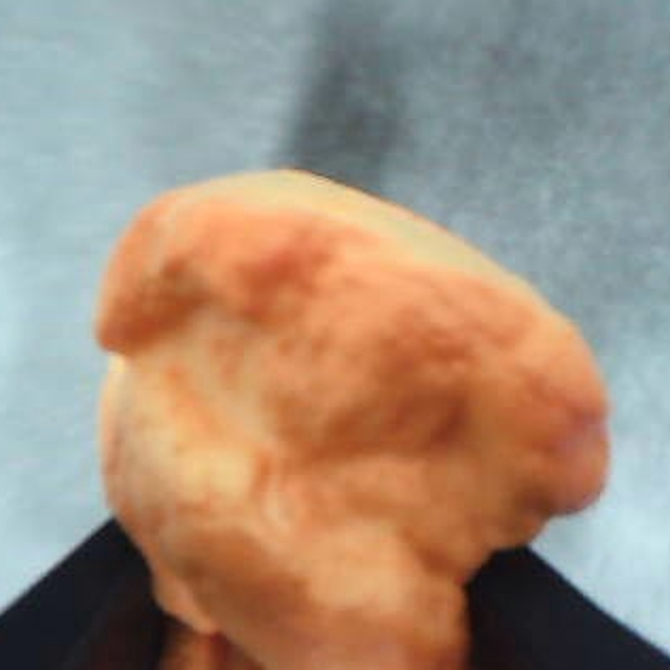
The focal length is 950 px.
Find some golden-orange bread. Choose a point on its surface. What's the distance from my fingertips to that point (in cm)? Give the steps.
Where the fingertips would meet: at (302, 498), depth ≈ 12.3 cm
Golden-orange bread: at (350, 410), depth ≈ 7.9 cm
Ahead = object depth − fingertip depth = 7.9 − 12.3 = -4.4 cm
Right of the fingertips ≈ 0.4 cm
Down from the fingertips ≈ -1.8 cm
Total distance = √(ahead² + right² + down²) = √((-4.4)² + 0.4² + (-1.8)²) = 4.8 cm
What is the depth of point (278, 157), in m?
0.146
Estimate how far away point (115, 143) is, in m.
0.148
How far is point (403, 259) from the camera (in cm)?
8.4
